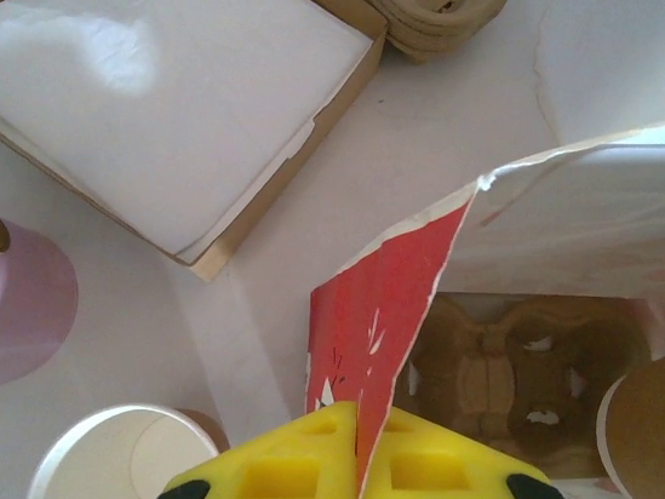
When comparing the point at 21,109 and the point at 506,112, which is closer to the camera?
the point at 21,109

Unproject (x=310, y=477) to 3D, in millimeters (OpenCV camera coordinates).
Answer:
(-3, 34, 72)

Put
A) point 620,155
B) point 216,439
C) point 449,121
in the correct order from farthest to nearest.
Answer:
point 449,121 > point 216,439 > point 620,155

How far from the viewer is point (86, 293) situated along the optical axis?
0.33m

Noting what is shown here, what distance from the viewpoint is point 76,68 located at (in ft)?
1.05

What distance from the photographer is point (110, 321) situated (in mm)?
323

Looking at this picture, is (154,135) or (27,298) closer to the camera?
(27,298)

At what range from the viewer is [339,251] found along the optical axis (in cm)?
33.9

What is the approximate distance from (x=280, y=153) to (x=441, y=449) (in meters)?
0.27

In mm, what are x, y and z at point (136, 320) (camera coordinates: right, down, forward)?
(-131, 48, 323)

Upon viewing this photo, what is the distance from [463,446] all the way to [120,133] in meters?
0.31

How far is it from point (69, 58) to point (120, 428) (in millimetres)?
238

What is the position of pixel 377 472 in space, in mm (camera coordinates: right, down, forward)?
(6, 31, 66)

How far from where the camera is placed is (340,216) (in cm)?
34.5

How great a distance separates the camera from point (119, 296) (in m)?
0.33

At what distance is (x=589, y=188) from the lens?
9.6 cm

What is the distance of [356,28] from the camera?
1.112 ft

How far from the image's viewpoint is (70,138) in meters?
0.31

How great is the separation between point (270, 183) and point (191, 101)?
0.282 feet

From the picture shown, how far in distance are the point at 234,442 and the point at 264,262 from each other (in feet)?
0.39

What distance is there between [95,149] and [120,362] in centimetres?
14.0

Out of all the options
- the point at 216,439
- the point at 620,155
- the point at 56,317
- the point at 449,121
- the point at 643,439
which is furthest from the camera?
the point at 449,121

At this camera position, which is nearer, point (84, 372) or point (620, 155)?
point (620, 155)
